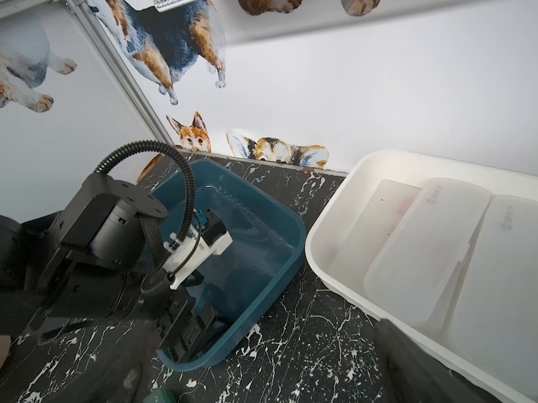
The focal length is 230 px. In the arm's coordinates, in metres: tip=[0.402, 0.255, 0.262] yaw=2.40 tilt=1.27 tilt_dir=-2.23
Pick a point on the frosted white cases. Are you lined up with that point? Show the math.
Frosted white cases: at (426, 248)
Where the gripper would land if lowered vertically: (319, 401)
Offset right in the image ≈ 0.157 m
Offset up in the image ≈ 0.137 m
Image right, in the arm's axes = (cos(yaw), sin(yaw)) = (cos(2.40), sin(2.40)) = (-0.737, 0.675)
Image up, in the arm's axes = (-sin(yaw), cos(yaw)) = (-0.675, -0.737)
Move = offset right × image right + offset up × image up = 0.157 × (-0.737, 0.675) + 0.137 × (-0.675, -0.737) = (-0.208, 0.005) m
New position = tip + move = (0.402, 0.255) + (-0.208, 0.005) = (0.194, 0.260) m
Length of the move = √((-0.208)² + 0.005²) = 0.208 m
Lined up (within 0.02 m)? 0.208 ≥ 0.02, so no
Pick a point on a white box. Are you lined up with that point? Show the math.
White box: at (322, 248)
Where the gripper would land if lowered vertically: (319, 401)
Offset right in the image ≈ 0.031 m
Offset up in the image ≈ 0.157 m
Image right, in the arm's axes = (cos(yaw), sin(yaw)) = (cos(2.40), sin(2.40)) = (-0.737, 0.675)
Image up, in the arm's axes = (-sin(yaw), cos(yaw)) = (-0.675, -0.737)
Move = offset right × image right + offset up × image up = 0.031 × (-0.737, 0.675) + 0.157 × (-0.675, -0.737) = (-0.129, -0.095) m
New position = tip + move = (0.402, 0.255) + (-0.129, -0.095) = (0.273, 0.160) m
Length of the move = √((-0.129)² + (-0.095)²) = 0.160 m
Lined up (within 0.02 m)? 0.160 ≥ 0.02, so no
